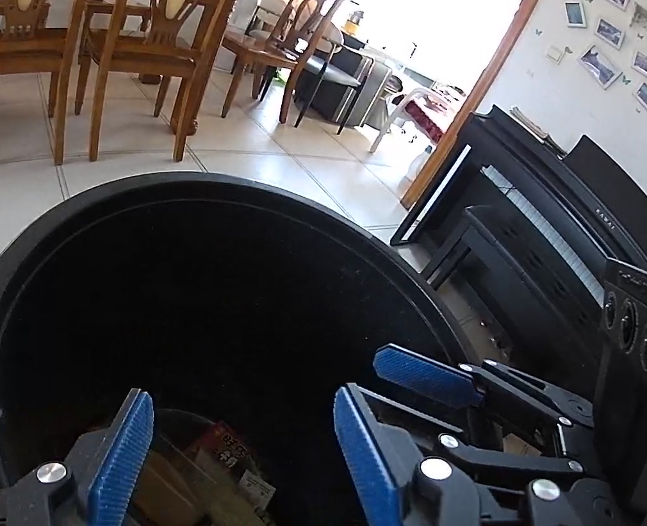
From where the camera stands, is the spot at pixel (x=485, y=293) or the spot at pixel (x=517, y=486) closer? Use a full sentence.
Answer:
For the spot at pixel (x=485, y=293) versus the spot at pixel (x=517, y=486), closer to the camera is the spot at pixel (x=517, y=486).
what depth is the spot at pixel (x=303, y=98) at
Tell me briefly.
Answer:
The spot at pixel (x=303, y=98) sits 2.57 m from the camera.
Seen from the camera, which is farther off, the spot at pixel (x=161, y=23) or the spot at pixel (x=254, y=127)? Use a full sentence.
Answer:
Of the spot at pixel (x=161, y=23) and the spot at pixel (x=254, y=127), the more remote from the camera is the spot at pixel (x=254, y=127).
Please determine whether the spot at pixel (x=168, y=170) is closer to the camera than the spot at pixel (x=178, y=478).
Answer:
No
Between the spot at pixel (x=254, y=127) and the spot at pixel (x=178, y=478), what's the distance? Use a full sentence.
Answer:
distance from the spot at pixel (x=254, y=127) to the spot at pixel (x=178, y=478) is roughly 2.21 m
How far is the spot at pixel (x=517, y=486) away from the spot at pixel (x=168, y=170)? Use a full sentence.
Answer:
Measured point to point, the spot at pixel (x=517, y=486) and the spot at pixel (x=168, y=170) are 1.64 m apart.
